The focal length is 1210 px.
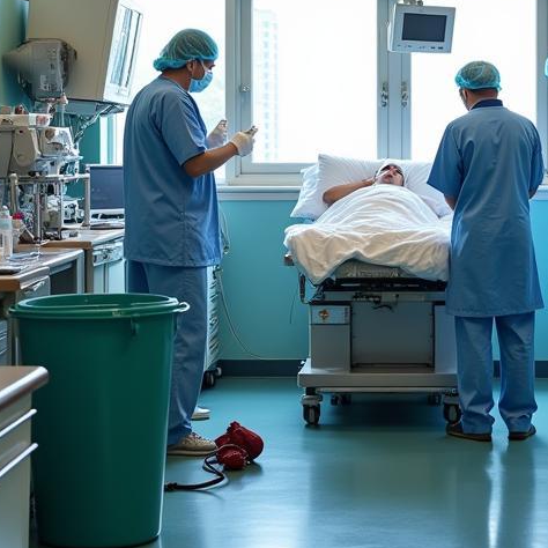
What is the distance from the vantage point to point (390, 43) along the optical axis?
21.1 feet

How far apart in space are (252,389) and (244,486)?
2.04 meters

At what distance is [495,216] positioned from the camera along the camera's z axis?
5416 mm

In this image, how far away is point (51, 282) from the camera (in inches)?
210

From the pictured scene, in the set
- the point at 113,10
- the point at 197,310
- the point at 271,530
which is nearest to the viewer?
the point at 271,530

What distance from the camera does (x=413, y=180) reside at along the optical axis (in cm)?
664

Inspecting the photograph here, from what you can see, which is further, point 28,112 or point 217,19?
point 217,19

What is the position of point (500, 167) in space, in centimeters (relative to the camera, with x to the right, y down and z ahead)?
(102, -48, 540)

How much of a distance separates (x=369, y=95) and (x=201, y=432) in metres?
2.47

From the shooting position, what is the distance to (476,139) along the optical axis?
5416mm

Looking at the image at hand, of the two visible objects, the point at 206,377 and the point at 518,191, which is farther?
the point at 206,377

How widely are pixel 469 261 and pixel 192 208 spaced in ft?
4.26

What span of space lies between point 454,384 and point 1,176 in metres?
2.29

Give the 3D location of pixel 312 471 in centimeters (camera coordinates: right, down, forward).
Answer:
(16, 81, 506)

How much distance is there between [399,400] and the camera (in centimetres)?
648

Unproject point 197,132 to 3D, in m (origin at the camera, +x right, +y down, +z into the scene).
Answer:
(-0.32, -0.59, 5.05)

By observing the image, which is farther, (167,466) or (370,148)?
(370,148)

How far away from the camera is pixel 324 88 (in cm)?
725

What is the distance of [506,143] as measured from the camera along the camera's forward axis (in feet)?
17.7

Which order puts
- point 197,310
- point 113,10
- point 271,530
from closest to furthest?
point 271,530 < point 197,310 < point 113,10

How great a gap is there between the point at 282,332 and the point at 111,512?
3.23m

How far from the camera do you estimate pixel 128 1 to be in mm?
6363

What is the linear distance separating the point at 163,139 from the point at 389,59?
251 centimetres
